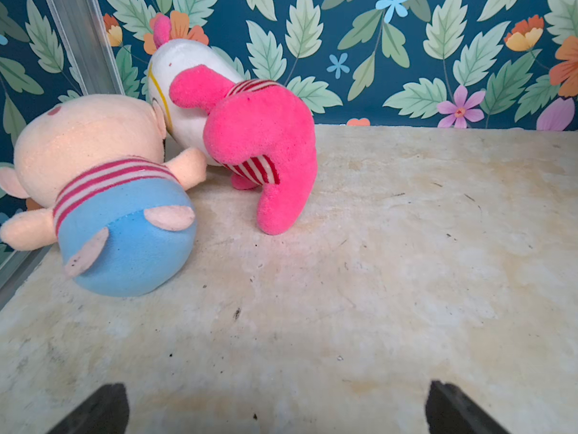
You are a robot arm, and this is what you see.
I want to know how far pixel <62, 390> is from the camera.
18.1 cm
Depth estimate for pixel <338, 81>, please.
42.7 cm
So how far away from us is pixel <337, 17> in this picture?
38.4 cm
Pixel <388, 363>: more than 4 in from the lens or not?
yes
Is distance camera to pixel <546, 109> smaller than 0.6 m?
yes
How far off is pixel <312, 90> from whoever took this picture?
43.7 cm
